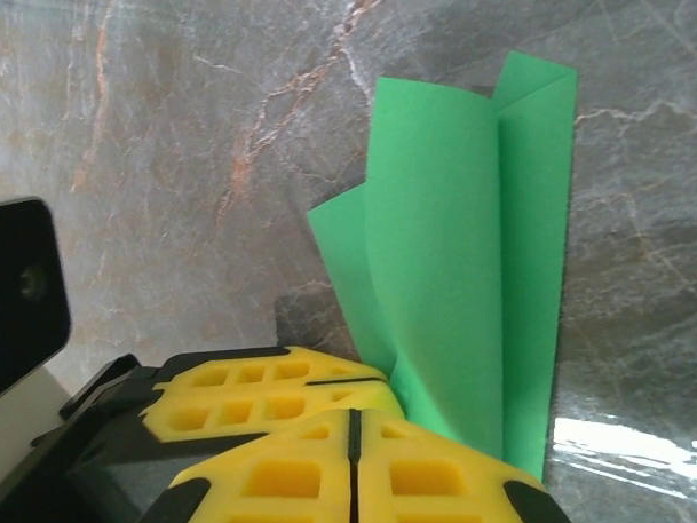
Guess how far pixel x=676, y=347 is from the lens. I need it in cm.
7.9 centimetres

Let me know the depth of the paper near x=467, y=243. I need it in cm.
8.9 centimetres

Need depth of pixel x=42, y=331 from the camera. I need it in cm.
11.7 centimetres

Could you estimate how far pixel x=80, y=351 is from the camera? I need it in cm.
36.5 centimetres

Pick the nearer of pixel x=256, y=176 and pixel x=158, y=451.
pixel x=158, y=451

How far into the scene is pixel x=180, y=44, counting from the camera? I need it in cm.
16.1 centimetres

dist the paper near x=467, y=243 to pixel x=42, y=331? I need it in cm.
10.9 centimetres

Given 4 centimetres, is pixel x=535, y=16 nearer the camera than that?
no

